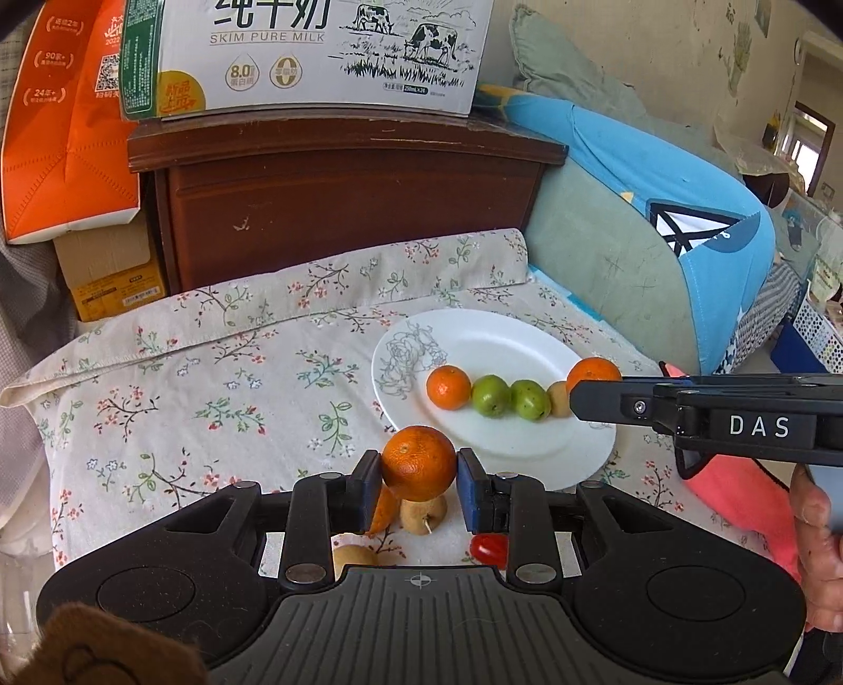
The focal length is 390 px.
### Reply with right or left: which side of the floral cloth at (x=200, y=391) is the tangerine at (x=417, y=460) on in the image?
Right.

### Along the camera's depth axis, is the tangerine closer or farther than the floral cloth at (x=200, y=391)?
Closer.

### quick depth q: does the green fruit at (x=490, y=393) need to go farther from the cam or closer to the cam to get to the tangerine?
Closer.

### For grasp planning: is the width of the green fruit at (x=490, y=393) more than 2 inches? Reply YES or NO.
NO.

### left or right: which way does the white plate at (x=560, y=452) go to reach the tangerine?
Left.

### The green fruit at (x=490, y=393) is the target. Which way does the floral cloth at (x=200, y=391) have to move in the image to reach it, right or left?
Right.

### Would getting the white plate at (x=560, y=452) to the tangerine involve moving it closer to the camera or farther from the camera?
Closer.

